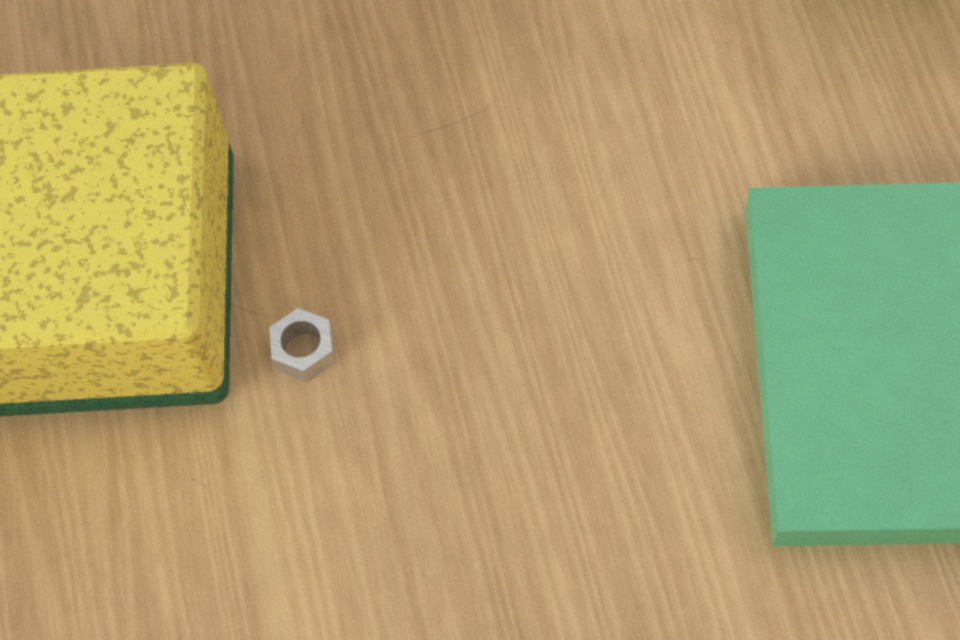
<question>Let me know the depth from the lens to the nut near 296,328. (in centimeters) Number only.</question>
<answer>36</answer>
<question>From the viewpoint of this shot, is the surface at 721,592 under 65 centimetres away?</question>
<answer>yes</answer>
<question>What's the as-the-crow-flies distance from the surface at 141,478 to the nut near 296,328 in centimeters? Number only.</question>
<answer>5</answer>
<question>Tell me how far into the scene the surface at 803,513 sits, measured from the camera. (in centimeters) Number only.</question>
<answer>33</answer>
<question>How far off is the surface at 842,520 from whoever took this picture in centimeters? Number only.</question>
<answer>33</answer>
